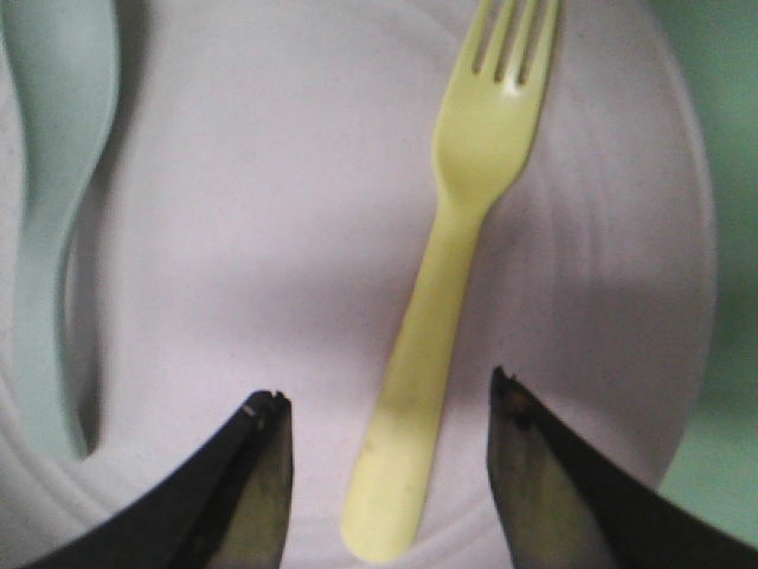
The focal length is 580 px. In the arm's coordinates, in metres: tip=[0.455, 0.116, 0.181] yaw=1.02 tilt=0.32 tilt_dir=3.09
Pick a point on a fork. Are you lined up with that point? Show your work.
Fork: pixel (488, 117)
Where the gripper would land: (414, 372)
Gap right in the picture ≈ 0.021 m
Gap up in the picture ≈ 0.068 m
Picture right, in the arm's axes = (cos(yaw), sin(yaw)) = (cos(1.02), sin(1.02)) = (0.523, 0.852)
Picture up, in the arm's axes = (-sin(yaw), cos(yaw)) = (-0.852, 0.523)
Move = gap right · picture right + gap up · picture up = 0.021 · (0.523, 0.852) + 0.068 · (-0.852, 0.523) = (-0.047, 0.053) m
Target = tip + move = (0.455, 0.116) + (-0.047, 0.053) = (0.408, 0.169) m
Distance to move = √((-0.047)² + 0.053²) = 0.071 m
Lined up (within 0.02 m)? 0.071 ≥ 0.02, so no
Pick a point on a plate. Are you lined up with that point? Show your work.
Plate: pixel (256, 219)
Where the gripper would land: (414, 372)
Gap right in the picture ≈ -0.046 m
Gap up in the picture ≈ 0.043 m
Picture right, in the arm's axes = (cos(yaw), sin(yaw)) = (cos(1.02), sin(1.02)) = (0.523, 0.852)
Picture up, in the arm's axes = (-sin(yaw), cos(yaw)) = (-0.852, 0.523)
Move = gap right · picture right + gap up · picture up = -0.046 · (0.523, 0.852) + 0.043 · (-0.852, 0.523) = (-0.061, -0.017) m
Target = tip + move = (0.455, 0.116) + (-0.061, -0.017) = (0.394, 0.099) m
Distance to move = √((-0.061)² + (-0.017)²) = 0.063 m
Lined up (within 0.02 m)? 0.063 ≥ 0.02, so no
